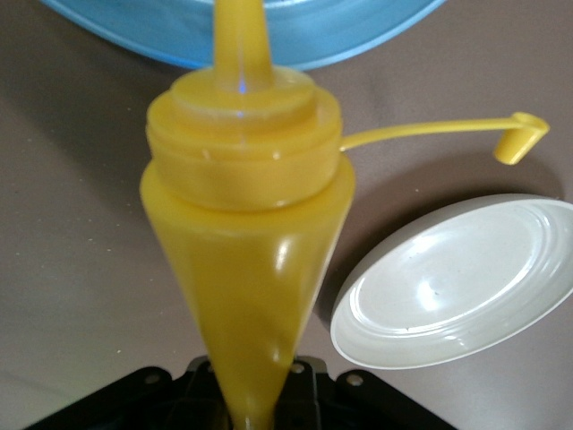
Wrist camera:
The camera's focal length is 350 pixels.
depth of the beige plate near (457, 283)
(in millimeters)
282 millimeters
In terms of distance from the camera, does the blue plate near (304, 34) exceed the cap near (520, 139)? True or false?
false
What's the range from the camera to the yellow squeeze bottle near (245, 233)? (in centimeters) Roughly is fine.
11 centimeters
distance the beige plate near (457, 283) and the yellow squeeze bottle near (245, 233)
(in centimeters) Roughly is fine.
23 centimeters
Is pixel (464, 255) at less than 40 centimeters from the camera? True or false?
true
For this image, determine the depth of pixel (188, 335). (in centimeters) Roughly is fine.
27 centimeters
